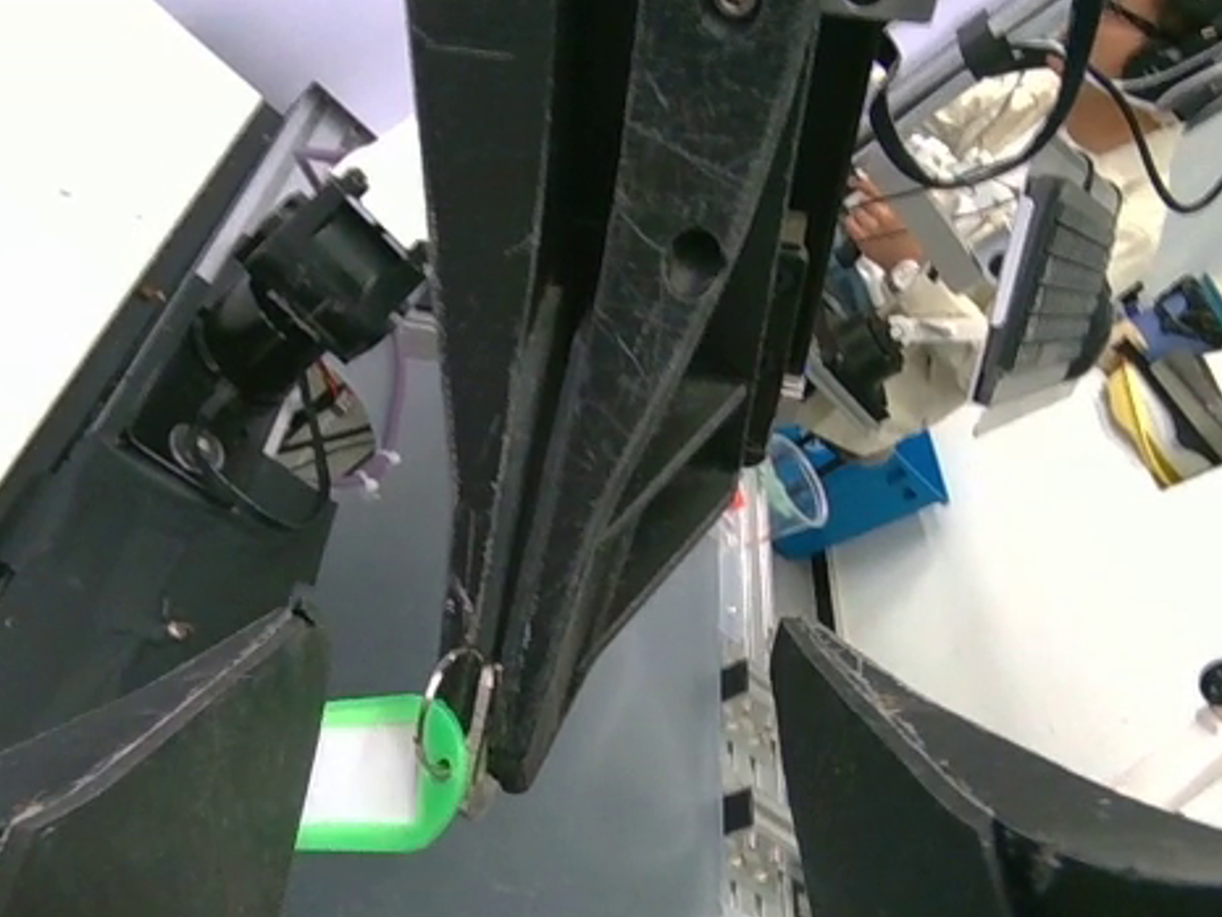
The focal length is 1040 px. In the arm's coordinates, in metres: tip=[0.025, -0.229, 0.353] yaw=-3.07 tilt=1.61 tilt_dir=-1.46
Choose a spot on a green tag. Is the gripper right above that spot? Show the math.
Green tag: pixel (392, 776)
Spot straight below the gripper: (543, 632)
Offset right in the image ≈ -0.004 m
Offset up in the image ≈ -0.016 m
Image right, in the arm's axes = (cos(yaw), sin(yaw)) = (cos(-3.07), sin(-3.07)) = (-0.997, -0.072)
Image up, in the arm's axes = (-sin(yaw), cos(yaw)) = (0.072, -0.997)
Move = offset right × image right + offset up × image up = -0.004 × (-0.997, -0.072) + (-0.016) × (0.072, -0.997) = (0.003, 0.016) m
Target = tip + move = (0.025, -0.229) + (0.003, 0.016) = (0.028, -0.213) m
Distance to move = √(0.003² + 0.016²) = 0.016 m
Lined up (within 0.02 m)? 0.016 < 0.02, so yes
